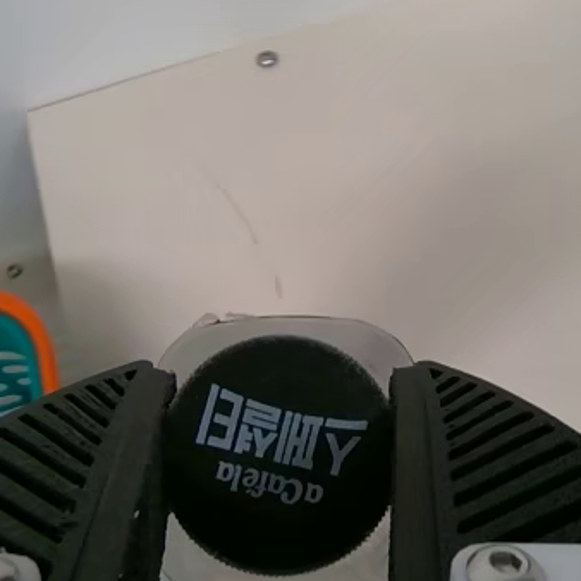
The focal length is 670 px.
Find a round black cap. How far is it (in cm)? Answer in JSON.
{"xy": [279, 428], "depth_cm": 10.8}
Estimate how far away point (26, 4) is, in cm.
39.5
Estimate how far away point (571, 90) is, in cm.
44.1
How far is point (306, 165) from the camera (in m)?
0.43
